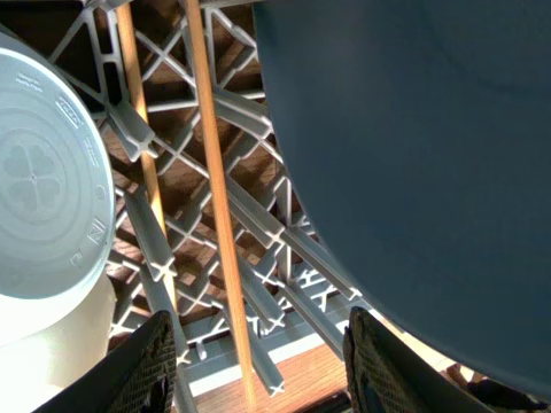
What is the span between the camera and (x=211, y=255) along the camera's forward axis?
0.887 feet

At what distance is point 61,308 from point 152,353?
0.069m

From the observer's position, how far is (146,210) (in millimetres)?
196

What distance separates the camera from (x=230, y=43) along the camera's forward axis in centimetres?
21.2

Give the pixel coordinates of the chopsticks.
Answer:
(218, 205)

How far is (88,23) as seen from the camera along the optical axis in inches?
6.77

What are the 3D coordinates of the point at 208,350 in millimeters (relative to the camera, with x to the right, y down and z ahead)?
(-54, 116, 296)

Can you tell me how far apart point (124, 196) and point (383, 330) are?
17.4 cm

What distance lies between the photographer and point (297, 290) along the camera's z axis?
0.303m

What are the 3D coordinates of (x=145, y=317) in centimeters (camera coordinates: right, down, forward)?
(-9.4, 7.9, 26.2)

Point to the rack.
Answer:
(280,248)

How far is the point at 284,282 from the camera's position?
30.7 cm

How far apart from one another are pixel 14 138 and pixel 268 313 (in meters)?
0.145

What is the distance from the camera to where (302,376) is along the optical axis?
38.7 centimetres

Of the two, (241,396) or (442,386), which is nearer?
(442,386)

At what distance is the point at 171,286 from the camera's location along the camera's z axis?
242 mm

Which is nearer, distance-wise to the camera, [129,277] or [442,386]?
[442,386]

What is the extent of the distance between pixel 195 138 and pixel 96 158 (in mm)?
87

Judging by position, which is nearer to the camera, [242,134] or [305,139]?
[305,139]
